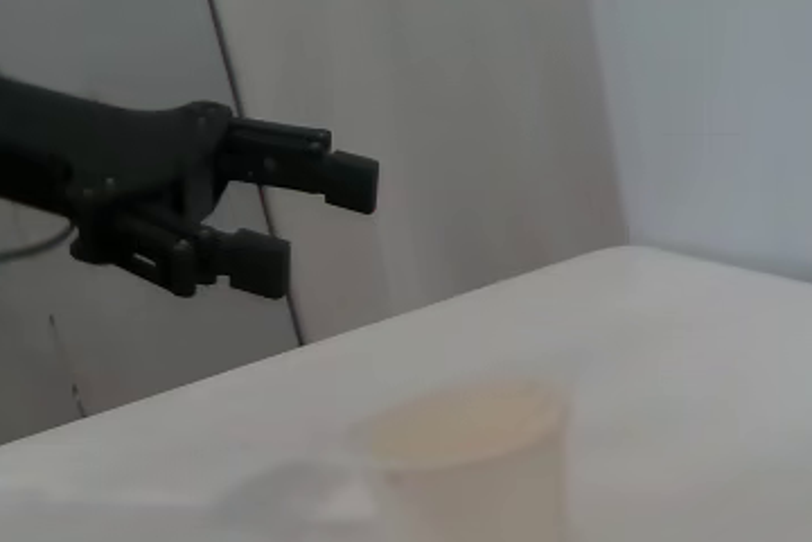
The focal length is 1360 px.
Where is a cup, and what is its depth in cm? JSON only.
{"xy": [477, 527], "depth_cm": 41.8}
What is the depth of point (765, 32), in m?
0.713
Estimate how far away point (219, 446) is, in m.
0.700
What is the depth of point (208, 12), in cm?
165.8
